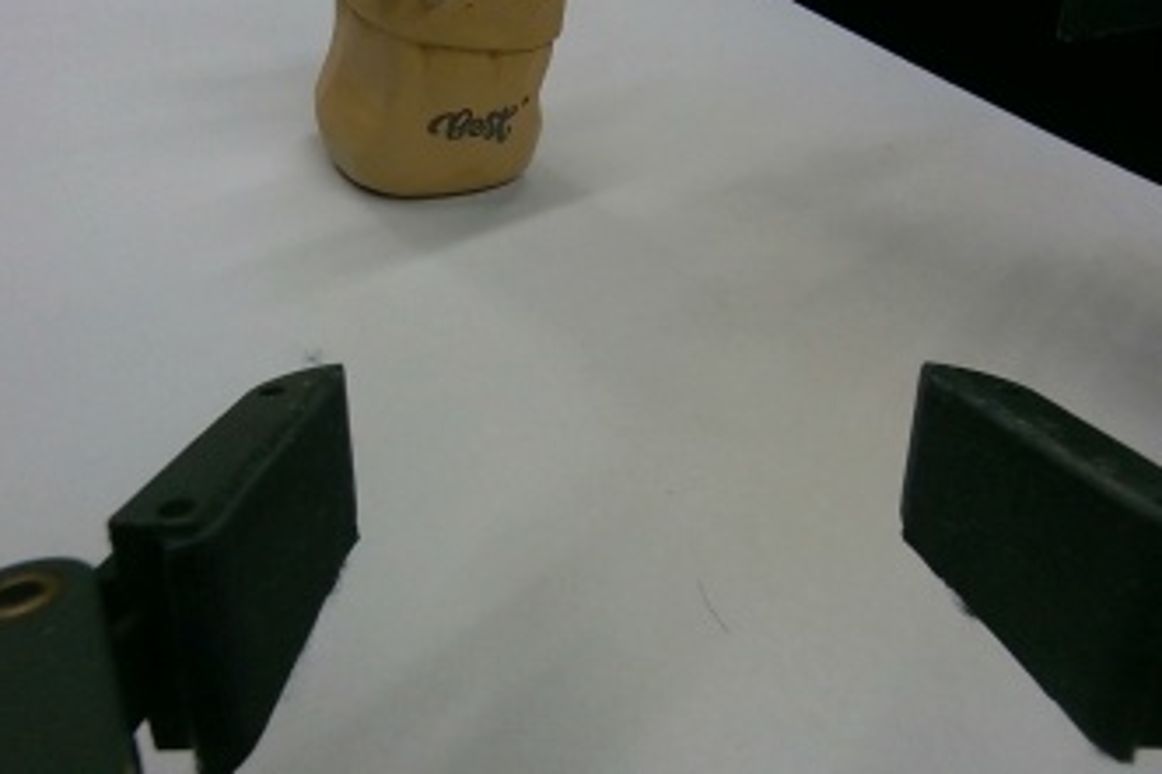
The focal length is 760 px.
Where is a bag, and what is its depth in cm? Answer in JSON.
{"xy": [432, 64], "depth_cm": 24.4}
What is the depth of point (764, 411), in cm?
24.2
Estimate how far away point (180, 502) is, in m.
0.068
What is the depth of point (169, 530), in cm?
6.4
